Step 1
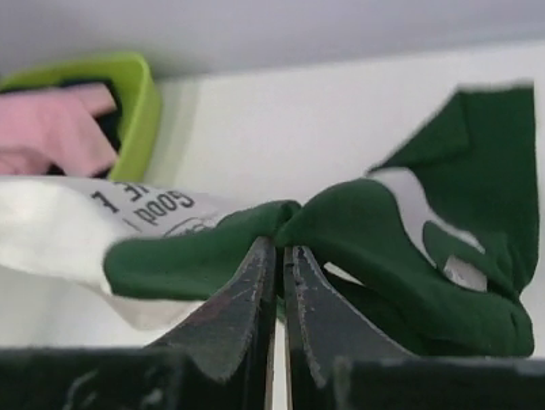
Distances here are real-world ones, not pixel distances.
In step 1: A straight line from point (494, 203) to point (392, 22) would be 293 mm long.
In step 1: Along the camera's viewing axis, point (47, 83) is 933 mm out.
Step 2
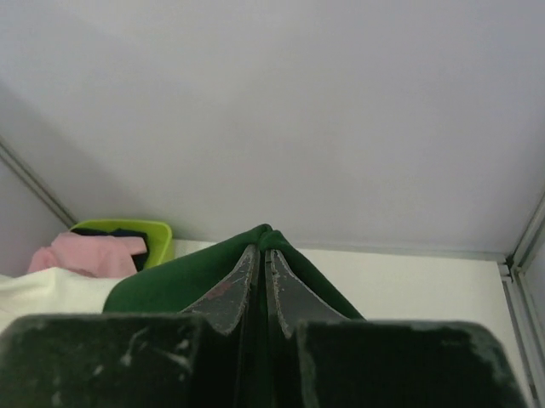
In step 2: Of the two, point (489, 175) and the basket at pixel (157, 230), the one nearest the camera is point (489, 175).
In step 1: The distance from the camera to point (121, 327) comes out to 717 mm.
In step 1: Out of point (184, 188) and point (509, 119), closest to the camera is point (509, 119).
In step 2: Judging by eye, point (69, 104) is 688 mm from the camera.
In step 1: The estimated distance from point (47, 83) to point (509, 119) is 754 mm.
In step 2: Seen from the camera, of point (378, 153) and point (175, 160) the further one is point (175, 160).
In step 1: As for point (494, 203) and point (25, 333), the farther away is point (25, 333).
